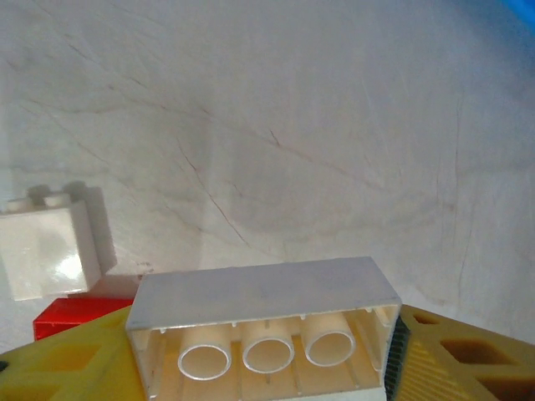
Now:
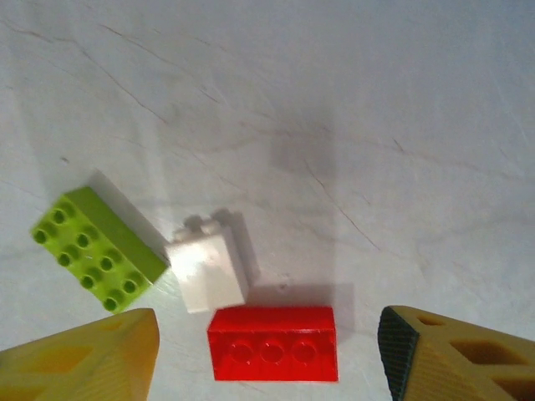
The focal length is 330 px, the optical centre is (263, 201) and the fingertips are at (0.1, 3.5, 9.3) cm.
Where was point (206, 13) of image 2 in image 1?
out of view
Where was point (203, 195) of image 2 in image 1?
[55, 161]
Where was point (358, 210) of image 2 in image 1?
[229, 201]
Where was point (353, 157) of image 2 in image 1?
[229, 144]
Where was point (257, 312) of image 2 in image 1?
[104, 304]
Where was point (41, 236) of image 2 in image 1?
out of view
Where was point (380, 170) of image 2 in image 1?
[255, 162]
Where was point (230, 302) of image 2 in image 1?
[69, 289]
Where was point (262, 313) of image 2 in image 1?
[109, 305]
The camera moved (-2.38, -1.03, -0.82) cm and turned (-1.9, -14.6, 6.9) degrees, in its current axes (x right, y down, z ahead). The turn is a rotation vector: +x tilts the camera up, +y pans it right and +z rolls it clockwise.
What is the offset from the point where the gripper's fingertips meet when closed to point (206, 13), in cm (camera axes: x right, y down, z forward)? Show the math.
In image 1: out of view, so can't triangulate
Depth by eye ≈ 15.0 cm
Right of the camera ≈ -2.6 cm
Down from the camera ≈ -8.7 cm
From the fingertips = (right, down, depth) - fingertips = (-2.6, -8.7, 15.0) - (0.1, 3.5, 9.3) = (-2.7, -12.2, 5.7) cm
Between the fingers? no
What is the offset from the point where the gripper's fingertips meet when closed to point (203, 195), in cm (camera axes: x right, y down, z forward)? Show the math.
In image 1: (55, 161)
Lens distortion: small
Without the rotation = (55, 161) rotated by (1.9, 14.6, -6.9) degrees = (154, 173)
Shift in x = 154 - 203 = -49 px
Pixels from centre = 154 - 263 = -109 px
Depth = (focal length · move right - pixels from centre · move ahead) / shift = (330 · (-2.38) - (-109) · (-0.82)) / (-49) = (-785.4 - 89.38) / (-49) = -874.78 / (-49) = 17.9 cm
Right of the camera = (x - centre x) · depth / focal length = (203 - 263) · 17.9 / 330 = -3.3 cm
Down from the camera = (y - centre y) · depth / focal length = (195 - 201) · 17.9 / 330 = -0.3 cm
From the fingertips = (right, down, depth) - fingertips = (-3.3, -0.3, 17.9) - (0.1, 3.5, 9.3) = (-3.4, -3.8, 8.6) cm
Between the fingers? no
